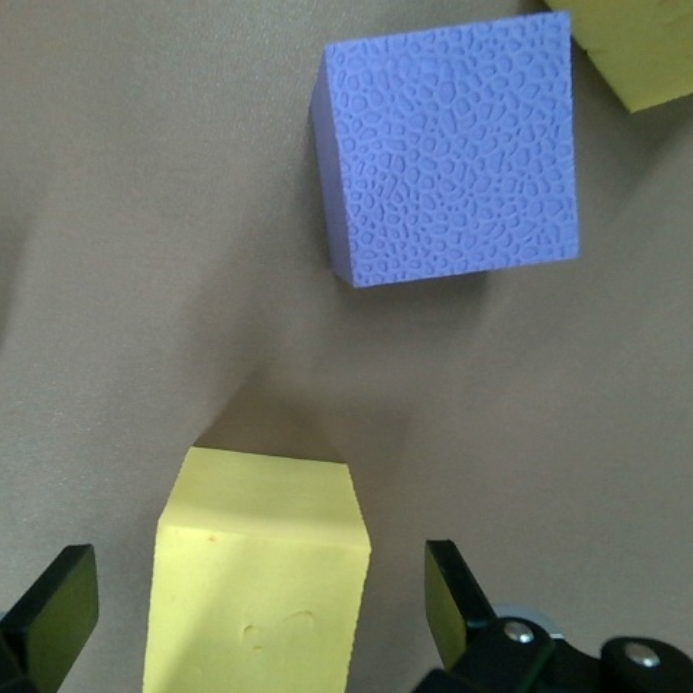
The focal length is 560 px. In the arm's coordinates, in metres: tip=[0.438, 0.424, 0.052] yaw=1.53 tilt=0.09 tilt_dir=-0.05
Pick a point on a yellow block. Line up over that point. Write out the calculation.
Yellow block: at (260, 559)
Going straight down, the gripper lands at: (261, 552)
Error right in the image: about 0.001 m
Error up in the image: about 0.003 m
Image right, in the arm's axes = (cos(yaw), sin(yaw)) = (cos(1.53), sin(1.53)) = (0.041, 0.999)
Image up, in the arm's axes = (-sin(yaw), cos(yaw)) = (-0.999, 0.041)
Move = error right * image right + error up * image up = 0.001 * (0.041, 0.999) + 0.003 * (-0.999, 0.041) = (-0.003, 0.001) m
New position = tip + move = (0.438, 0.424) + (-0.003, 0.001) = (0.435, 0.425) m
Distance to move = sqrt((-0.003)^2 + 0.001^2) = 0.003 m
Lined up before the move (within 0.02 m)? 0.003 < 0.02, so yes
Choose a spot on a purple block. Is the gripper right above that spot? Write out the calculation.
Purple block: at (443, 126)
Going straight down, the gripper lands at: (261, 552)
Error right in the image: about 0.048 m
Error up in the image: about 0.117 m
Image right, in the arm's axes = (cos(yaw), sin(yaw)) = (cos(1.53), sin(1.53)) = (0.041, 0.999)
Image up, in the arm's axes = (-sin(yaw), cos(yaw)) = (-0.999, 0.041)
Move = error right * image right + error up * image up = 0.048 * (0.041, 0.999) + 0.117 * (-0.999, 0.041) = (-0.115, 0.053) m
New position = tip + move = (0.438, 0.424) + (-0.115, 0.053) = (0.323, 0.477) m
Distance to move = sqrt((-0.115)^2 + 0.053^2) = 0.127 m
Lined up (within 0.02 m)? 0.127 >= 0.02, so no
